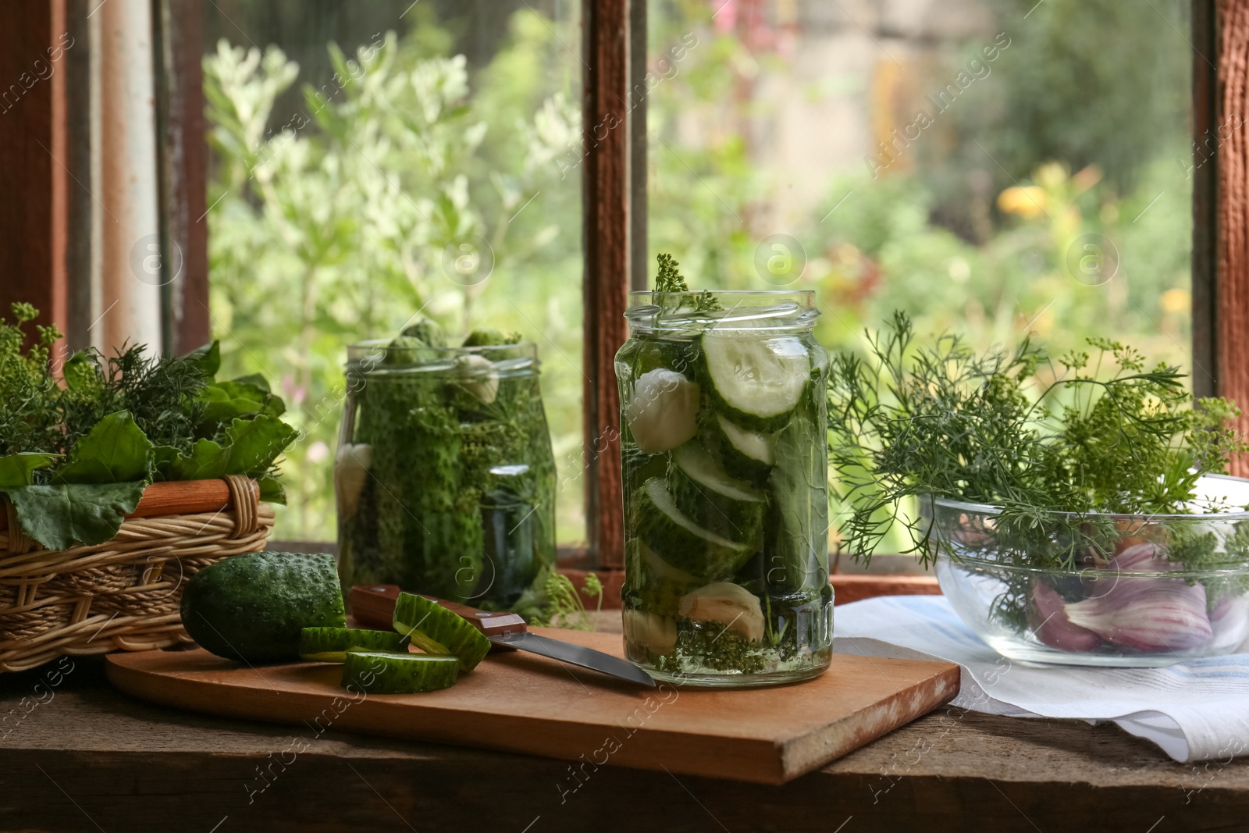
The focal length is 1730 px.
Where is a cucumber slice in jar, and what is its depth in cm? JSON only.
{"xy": [684, 536], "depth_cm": 74.2}
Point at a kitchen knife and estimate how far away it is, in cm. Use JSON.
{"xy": [493, 630], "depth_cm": 80.9}
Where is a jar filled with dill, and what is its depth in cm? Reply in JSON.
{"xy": [724, 483], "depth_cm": 74.0}
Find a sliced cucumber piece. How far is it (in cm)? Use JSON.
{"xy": [399, 672], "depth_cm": 74.9}
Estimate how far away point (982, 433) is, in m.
0.837
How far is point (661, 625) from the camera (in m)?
0.753
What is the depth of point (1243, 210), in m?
0.977
